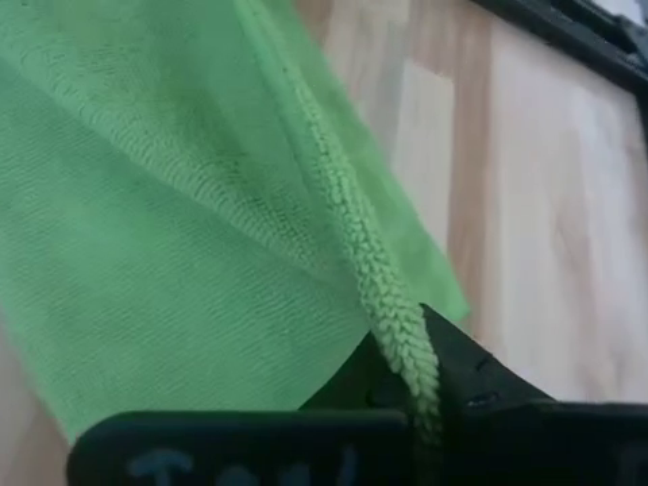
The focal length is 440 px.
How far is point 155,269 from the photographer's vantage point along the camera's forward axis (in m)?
0.19

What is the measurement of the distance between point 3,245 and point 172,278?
63mm

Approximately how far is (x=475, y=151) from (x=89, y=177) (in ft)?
0.78

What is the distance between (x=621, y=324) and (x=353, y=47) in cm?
27.5

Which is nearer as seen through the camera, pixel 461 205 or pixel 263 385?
pixel 263 385

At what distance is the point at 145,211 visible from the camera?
0.20m

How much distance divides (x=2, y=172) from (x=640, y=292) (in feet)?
1.34

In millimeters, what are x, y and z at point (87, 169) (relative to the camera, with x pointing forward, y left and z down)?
(198, 102, -32)

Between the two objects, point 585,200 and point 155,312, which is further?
point 585,200

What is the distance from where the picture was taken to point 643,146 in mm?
401

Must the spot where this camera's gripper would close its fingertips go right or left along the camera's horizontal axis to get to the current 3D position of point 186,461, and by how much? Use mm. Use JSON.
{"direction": "left", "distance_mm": 30}

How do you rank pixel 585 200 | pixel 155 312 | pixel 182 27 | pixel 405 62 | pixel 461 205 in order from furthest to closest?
pixel 585 200 > pixel 405 62 > pixel 461 205 > pixel 182 27 > pixel 155 312

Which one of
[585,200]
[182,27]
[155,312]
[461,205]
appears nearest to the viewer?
[155,312]

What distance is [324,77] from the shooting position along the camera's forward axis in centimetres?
27.3

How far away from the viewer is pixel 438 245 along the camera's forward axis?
263mm

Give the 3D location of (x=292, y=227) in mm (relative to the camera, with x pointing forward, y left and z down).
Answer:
(200, 14, -7)

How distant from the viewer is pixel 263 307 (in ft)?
0.63

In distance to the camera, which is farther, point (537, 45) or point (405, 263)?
point (537, 45)

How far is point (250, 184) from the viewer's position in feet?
0.67

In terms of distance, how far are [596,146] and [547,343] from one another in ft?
0.67

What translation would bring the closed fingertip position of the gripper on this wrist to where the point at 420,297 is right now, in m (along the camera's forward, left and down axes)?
(0.131, -0.034, 0.011)

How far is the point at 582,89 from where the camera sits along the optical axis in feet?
1.29

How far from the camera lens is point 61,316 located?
0.18 m

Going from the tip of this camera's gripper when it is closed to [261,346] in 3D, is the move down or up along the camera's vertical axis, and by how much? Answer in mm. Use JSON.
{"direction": "down", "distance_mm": 25}

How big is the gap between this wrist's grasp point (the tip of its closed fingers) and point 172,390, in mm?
111

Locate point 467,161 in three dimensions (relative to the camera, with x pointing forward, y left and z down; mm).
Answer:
(299, -100, -57)

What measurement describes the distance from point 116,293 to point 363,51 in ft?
0.72
